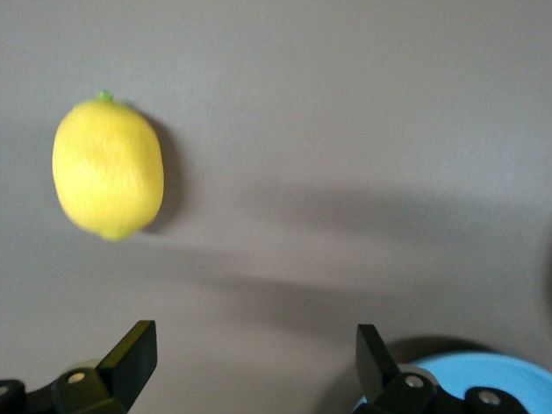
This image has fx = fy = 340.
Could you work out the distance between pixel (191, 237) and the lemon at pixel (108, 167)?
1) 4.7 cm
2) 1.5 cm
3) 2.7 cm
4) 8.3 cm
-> 4)
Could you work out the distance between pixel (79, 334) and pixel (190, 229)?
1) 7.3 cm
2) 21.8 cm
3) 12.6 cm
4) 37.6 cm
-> 3)
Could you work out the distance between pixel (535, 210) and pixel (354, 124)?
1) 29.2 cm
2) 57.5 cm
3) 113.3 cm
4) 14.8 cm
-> 4)
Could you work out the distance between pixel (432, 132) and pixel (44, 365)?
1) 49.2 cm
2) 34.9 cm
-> 2)
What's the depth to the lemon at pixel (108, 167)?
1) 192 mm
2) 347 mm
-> 1)
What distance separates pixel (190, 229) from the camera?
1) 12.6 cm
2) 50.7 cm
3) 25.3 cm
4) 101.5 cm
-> 3)
